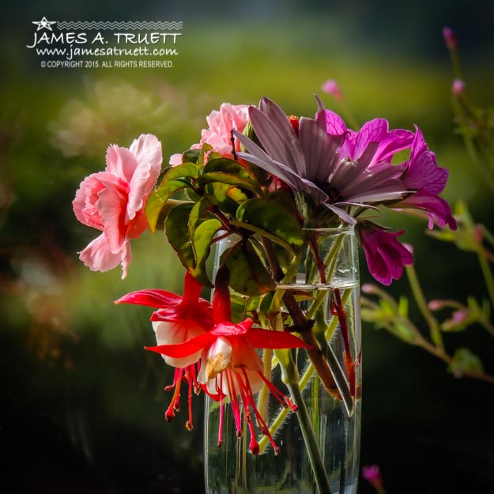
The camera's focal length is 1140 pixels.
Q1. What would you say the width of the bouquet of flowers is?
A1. 118 millimeters.

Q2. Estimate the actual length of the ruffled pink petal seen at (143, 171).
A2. 28 millimeters.

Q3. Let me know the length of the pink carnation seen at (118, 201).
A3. 46 millimeters.

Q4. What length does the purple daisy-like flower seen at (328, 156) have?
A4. 57 millimeters.

